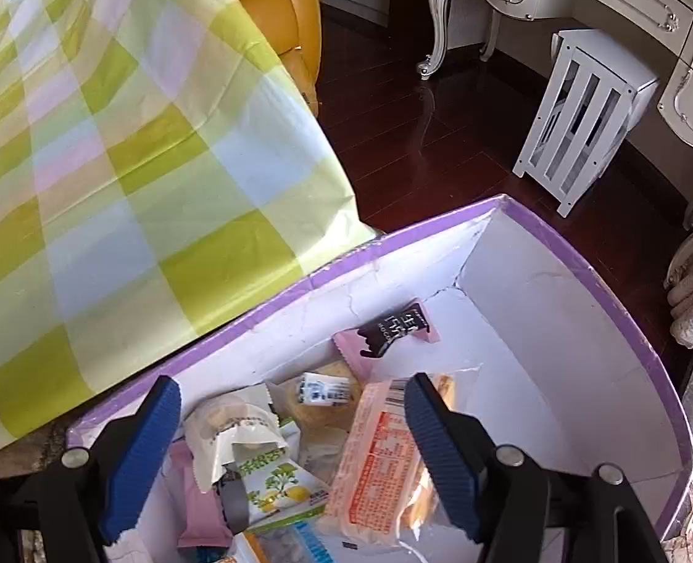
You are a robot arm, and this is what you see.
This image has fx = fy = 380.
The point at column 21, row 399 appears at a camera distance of 12.3 cm.
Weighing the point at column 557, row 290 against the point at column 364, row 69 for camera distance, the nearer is the point at column 557, row 290.
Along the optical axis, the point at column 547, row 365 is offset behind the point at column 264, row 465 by 6.6 cm.
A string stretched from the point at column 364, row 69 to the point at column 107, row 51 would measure 133.7 cm.
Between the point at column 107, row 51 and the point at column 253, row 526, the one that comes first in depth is the point at column 253, row 526.
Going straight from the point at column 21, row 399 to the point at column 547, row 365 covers 34.4 cm.
